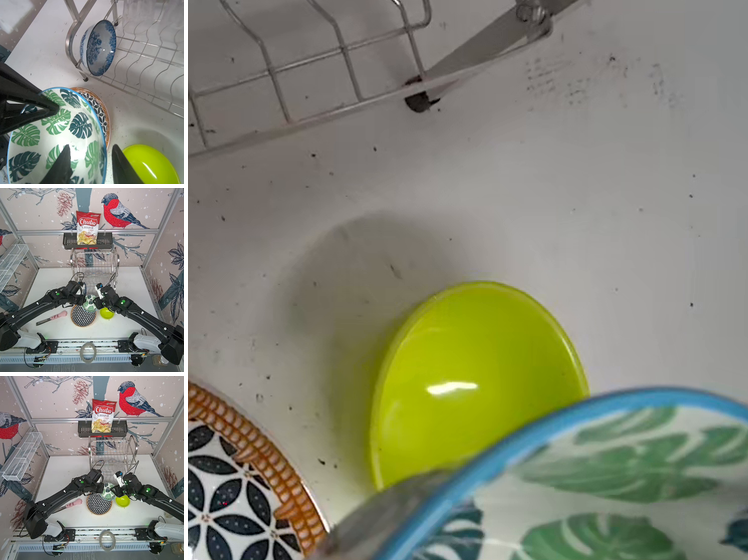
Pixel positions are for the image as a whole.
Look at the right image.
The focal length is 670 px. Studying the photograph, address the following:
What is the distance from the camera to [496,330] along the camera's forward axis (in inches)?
12.03

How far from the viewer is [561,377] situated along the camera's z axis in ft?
1.031

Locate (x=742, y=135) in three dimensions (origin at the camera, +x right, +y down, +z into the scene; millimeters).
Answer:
(160, -83, 526)

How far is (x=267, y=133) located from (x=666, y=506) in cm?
22.2

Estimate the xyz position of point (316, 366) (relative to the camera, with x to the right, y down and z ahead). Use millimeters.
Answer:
(-66, 35, 295)

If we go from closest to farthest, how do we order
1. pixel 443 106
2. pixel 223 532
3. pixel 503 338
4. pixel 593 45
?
pixel 223 532
pixel 503 338
pixel 443 106
pixel 593 45

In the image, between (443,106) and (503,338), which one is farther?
(443,106)

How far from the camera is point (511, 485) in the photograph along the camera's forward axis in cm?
12.4

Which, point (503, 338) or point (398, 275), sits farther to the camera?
point (398, 275)

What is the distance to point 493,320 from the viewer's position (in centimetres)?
30.1

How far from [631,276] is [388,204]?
0.169 m

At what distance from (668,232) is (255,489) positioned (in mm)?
318

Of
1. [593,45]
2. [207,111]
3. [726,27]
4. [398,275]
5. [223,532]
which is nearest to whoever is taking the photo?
[223,532]

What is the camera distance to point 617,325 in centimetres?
42.9

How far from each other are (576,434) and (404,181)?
0.855 ft

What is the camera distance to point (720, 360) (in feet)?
1.592

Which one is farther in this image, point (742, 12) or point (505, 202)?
point (742, 12)

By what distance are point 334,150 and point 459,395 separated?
11.9 cm

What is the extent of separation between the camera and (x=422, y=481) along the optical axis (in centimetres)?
8.0

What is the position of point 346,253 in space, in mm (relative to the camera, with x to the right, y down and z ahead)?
(-55, -12, 313)

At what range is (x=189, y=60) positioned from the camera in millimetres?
271

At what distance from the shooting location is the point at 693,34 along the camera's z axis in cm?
50.4

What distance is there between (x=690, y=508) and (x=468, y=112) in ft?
0.900
